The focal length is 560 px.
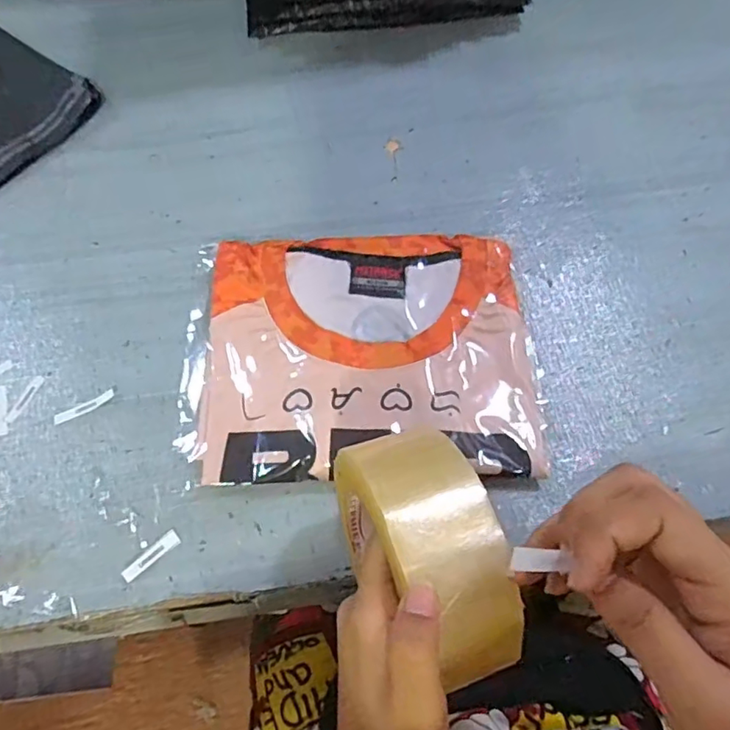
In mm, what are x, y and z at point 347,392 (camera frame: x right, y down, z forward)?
(-12, 18, 378)

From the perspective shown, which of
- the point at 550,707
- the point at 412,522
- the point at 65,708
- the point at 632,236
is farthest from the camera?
the point at 65,708

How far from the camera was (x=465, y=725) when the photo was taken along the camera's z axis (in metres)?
0.336

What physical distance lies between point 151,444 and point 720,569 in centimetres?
32.7

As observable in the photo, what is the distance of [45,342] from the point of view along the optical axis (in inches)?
16.31

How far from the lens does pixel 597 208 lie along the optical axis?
47.3 cm

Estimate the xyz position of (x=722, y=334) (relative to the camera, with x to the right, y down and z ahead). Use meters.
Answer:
(0.269, -0.023, 0.424)

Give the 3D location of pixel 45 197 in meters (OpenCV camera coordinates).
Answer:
(-0.266, -0.139, 0.469)

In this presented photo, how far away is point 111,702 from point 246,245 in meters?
0.856

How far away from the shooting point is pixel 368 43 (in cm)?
55.0

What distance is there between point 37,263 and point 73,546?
222 mm

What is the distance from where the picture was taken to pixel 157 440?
1.255 feet

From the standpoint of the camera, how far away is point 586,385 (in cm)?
40.6

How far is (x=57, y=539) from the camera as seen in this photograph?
0.357 metres

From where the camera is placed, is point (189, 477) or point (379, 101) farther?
point (379, 101)

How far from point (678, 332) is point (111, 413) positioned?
419 mm

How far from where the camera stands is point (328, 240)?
1.424 ft

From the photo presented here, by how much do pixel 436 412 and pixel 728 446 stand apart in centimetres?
20.2

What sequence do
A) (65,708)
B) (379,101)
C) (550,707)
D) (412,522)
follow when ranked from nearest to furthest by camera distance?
(412,522), (550,707), (379,101), (65,708)

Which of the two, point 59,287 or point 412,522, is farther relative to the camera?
point 59,287

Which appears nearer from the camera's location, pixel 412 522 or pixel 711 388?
pixel 412 522

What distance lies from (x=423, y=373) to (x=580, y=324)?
0.137 metres

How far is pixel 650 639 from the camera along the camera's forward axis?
0.182 m
